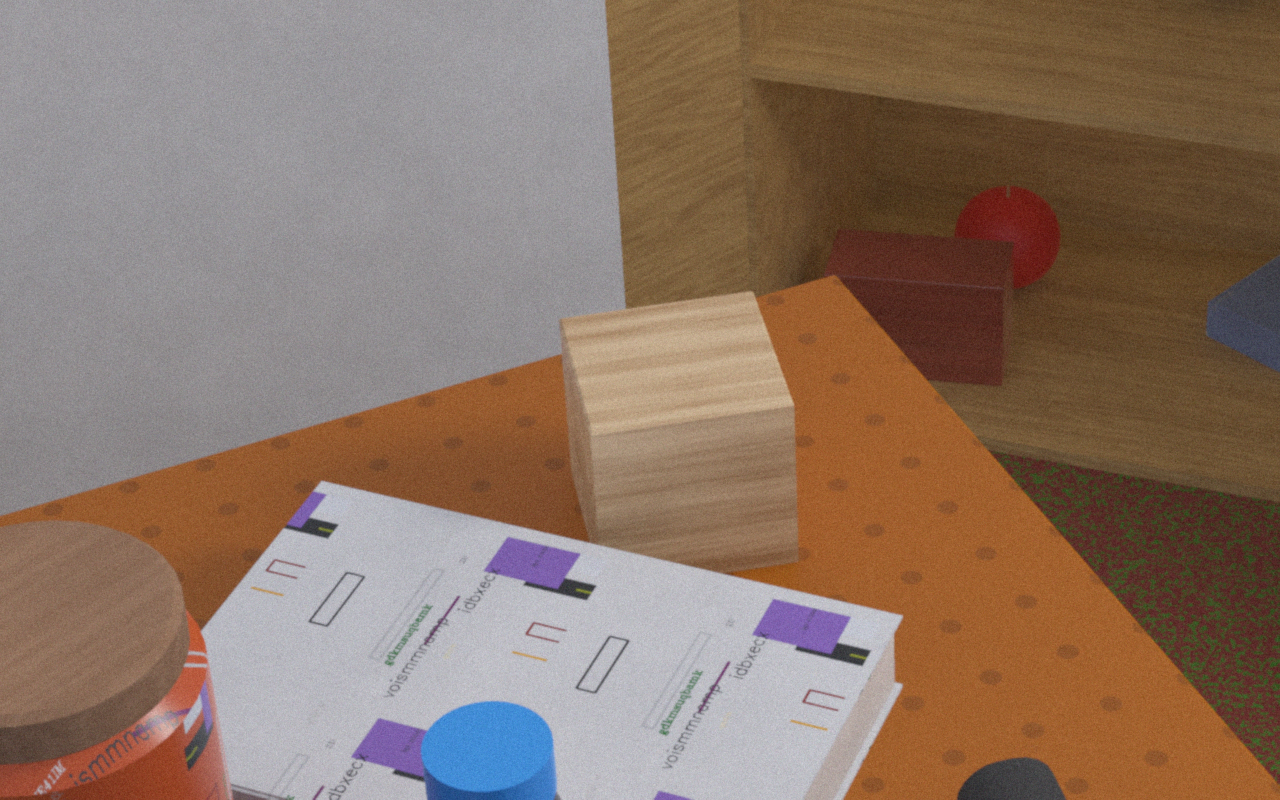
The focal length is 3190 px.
Judging by depth only, is the spot at pixel (681,757) nearer to the viewer than the spot at pixel (179,436)?
yes
How far into the scene is the spot at pixel (313,526), counting from the camera in centimetres? Round it. Digits only.
96
how far is it the block located at (682,433) to the spot at pixel (122,733)
(in centimetres) Round it. Digits only.
26
how much further is the spot at pixel (175,242) than the block located at (682,433) from the cam
(in centimetres) Round it. Digits only.
33
what is distance of the spot at pixel (778,471) to the camera
(in centimetres) Round it. Digits only.
95
Is the camera more than 40 cm away from the spot at pixel (203,749)?
yes
What's the z-distance of the spot at pixel (122,733) from the camera in centimetres? Round it. Digits only.
72
